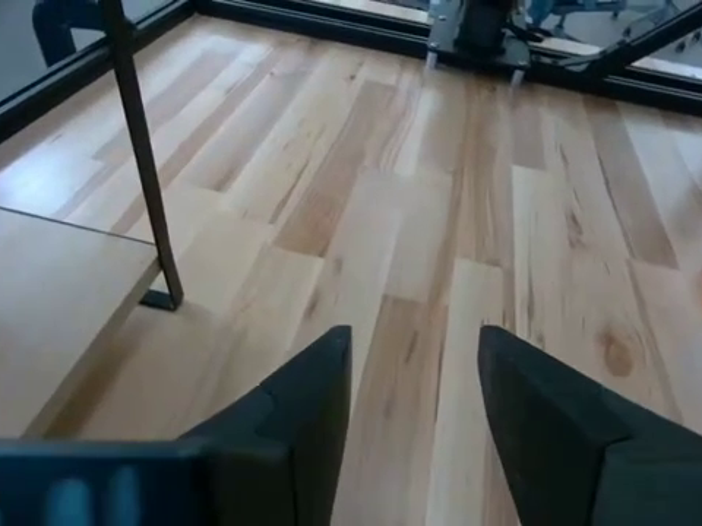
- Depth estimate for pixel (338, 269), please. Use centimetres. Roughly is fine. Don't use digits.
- thirty-two centimetres
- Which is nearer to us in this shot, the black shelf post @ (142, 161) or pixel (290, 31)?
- the black shelf post @ (142, 161)
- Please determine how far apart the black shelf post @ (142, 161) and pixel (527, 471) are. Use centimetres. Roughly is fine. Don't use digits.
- twenty centimetres
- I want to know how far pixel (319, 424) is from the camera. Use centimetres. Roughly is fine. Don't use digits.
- seven centimetres
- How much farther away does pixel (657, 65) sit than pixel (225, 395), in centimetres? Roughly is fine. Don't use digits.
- thirty-six centimetres
